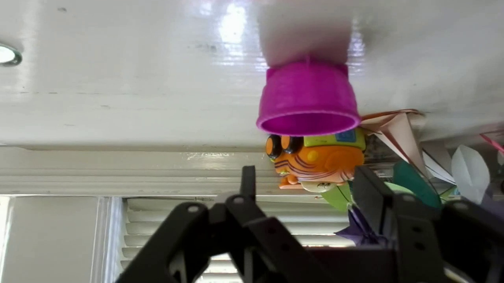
**The magenta cup at 308,94 width? No need to be exact.**
approximately 5 cm

**What's the camera depth reading for the magenta cup at 308,94? No need to be exact.**
approximately 14 cm

